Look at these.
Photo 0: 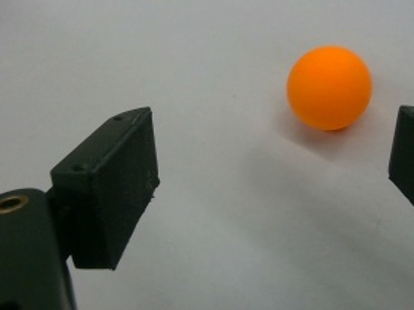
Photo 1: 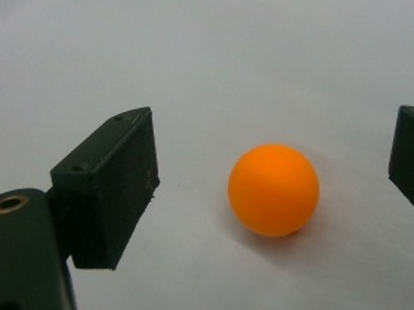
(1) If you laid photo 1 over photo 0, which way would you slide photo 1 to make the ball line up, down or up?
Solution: Up
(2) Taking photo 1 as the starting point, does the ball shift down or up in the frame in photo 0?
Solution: Up
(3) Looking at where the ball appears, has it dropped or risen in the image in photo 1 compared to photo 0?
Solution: Dropped
